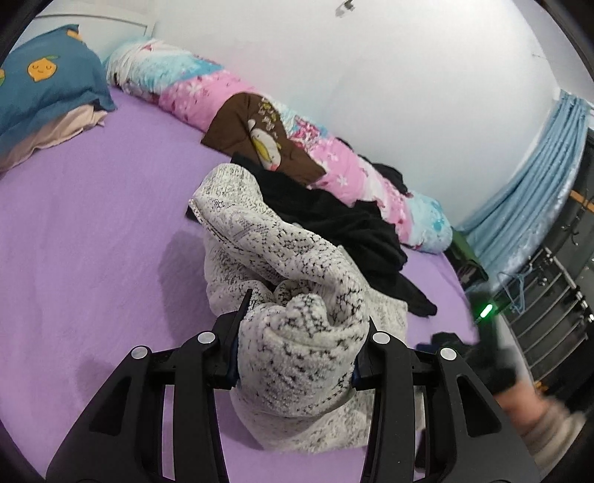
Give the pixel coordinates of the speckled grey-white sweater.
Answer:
(297,297)

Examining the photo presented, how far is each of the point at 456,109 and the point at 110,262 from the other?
1.64 meters

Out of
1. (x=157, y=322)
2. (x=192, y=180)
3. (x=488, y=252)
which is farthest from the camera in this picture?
(x=488, y=252)

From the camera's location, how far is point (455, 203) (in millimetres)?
1337

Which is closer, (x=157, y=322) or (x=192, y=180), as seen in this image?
(x=157, y=322)

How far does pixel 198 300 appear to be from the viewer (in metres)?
0.29

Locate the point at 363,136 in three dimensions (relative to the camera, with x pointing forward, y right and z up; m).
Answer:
(1.122, 0.378, 0.575)

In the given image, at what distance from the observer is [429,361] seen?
2.78 inches

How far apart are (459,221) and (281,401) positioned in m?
1.87

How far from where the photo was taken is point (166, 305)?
0.848ft

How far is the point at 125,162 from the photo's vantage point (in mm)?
373

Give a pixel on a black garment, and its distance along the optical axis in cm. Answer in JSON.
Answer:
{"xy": [345, 227], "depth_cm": 60.4}

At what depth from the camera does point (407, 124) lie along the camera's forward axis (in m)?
1.06

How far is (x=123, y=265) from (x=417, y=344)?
2.094ft

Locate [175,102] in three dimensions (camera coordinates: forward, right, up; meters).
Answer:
(0.646, -0.429, 0.512)

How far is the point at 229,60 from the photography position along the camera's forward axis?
2.769 feet

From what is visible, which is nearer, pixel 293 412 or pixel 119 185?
pixel 293 412

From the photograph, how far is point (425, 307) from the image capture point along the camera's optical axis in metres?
0.64

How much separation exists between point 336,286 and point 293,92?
1173mm
